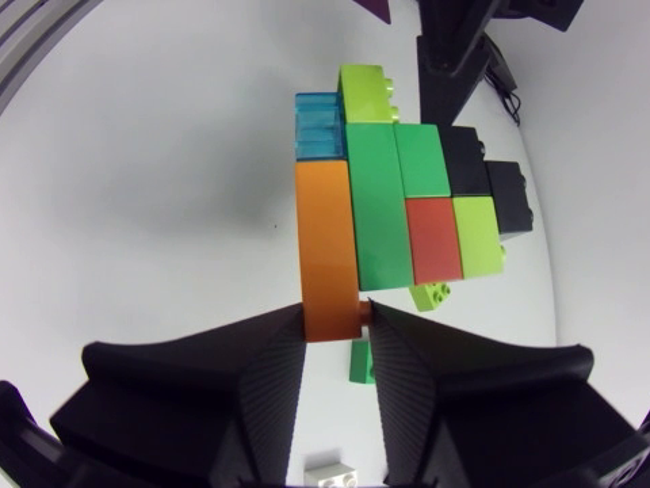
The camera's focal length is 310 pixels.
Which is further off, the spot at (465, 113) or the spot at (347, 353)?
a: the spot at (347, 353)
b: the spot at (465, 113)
b
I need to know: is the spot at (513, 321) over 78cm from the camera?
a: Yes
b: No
b
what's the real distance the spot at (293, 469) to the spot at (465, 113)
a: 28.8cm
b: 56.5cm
b
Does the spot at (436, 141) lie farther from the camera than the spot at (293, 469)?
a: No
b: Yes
a
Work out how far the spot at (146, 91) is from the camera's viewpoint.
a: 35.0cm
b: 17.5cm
b
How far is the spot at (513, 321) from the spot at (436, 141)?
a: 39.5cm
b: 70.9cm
a
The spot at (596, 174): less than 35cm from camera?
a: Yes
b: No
b
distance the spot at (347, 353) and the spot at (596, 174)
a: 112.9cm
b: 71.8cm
b
